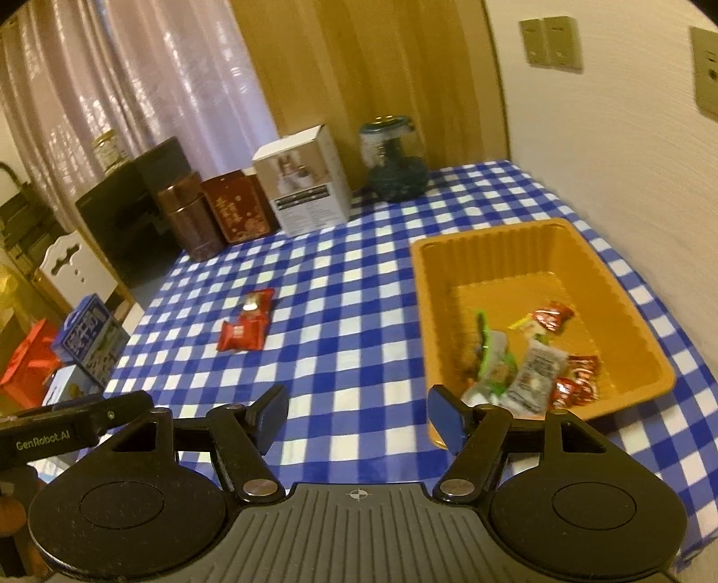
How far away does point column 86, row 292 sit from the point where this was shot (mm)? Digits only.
1162
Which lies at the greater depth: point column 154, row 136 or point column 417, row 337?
point column 154, row 136
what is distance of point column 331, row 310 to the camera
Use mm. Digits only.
464
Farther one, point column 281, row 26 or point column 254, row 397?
point column 281, row 26
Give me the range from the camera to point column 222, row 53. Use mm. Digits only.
1089
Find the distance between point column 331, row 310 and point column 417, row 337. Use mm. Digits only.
135
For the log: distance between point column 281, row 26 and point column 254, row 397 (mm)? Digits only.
683
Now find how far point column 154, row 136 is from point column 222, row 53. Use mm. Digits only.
540
